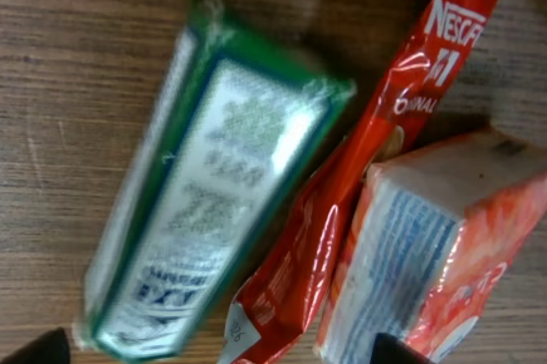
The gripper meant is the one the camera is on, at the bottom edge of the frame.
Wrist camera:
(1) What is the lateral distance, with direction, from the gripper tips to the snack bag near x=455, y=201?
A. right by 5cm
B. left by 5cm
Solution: A. right by 5cm
